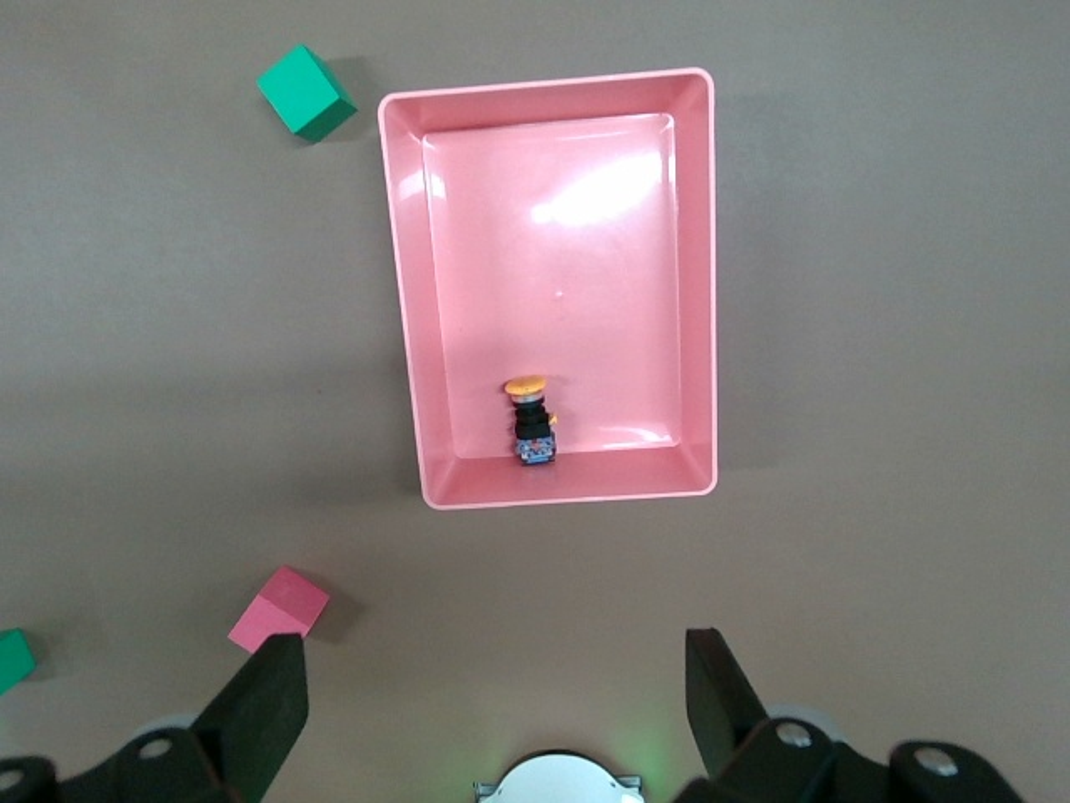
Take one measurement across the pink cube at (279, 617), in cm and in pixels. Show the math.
Actual span ≈ 5.9 cm
Edge pixels: (255, 599), (305, 636)
Span in the image = √((305 − 255)² + (636 − 599)²) = 62 px
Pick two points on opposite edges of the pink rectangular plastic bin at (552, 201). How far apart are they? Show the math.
Actual span ≈ 32.4 cm
Edge pixels: (544, 82), (578, 499)
Span in the image = √((578 − 544)² + (499 − 82)²) = 418 px
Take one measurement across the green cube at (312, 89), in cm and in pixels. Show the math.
Actual span ≈ 5.4 cm
Edge pixels: (279, 116), (332, 74)
Span in the image = √((332 − 279)² + (116 − 74)²) = 68 px
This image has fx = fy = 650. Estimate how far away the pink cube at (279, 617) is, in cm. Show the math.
Depth = focal length × actual span / span in the image = 650 × 5.9 / 62 = 61.9 cm
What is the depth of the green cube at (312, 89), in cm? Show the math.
Depth = focal length × actual span / span in the image = 650 × 5.4 / 68 = 51.6 cm
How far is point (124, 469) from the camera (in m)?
0.646
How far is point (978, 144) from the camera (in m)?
0.547
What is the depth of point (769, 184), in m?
0.561
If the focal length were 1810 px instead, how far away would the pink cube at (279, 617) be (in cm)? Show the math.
Depth = focal length × actual span / span in the image = 1810 × 5.9 / 62 = 172.2 cm
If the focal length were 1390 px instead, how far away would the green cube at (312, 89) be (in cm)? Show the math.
Depth = focal length × actual span / span in the image = 1390 × 5.4 / 68 = 110.4 cm
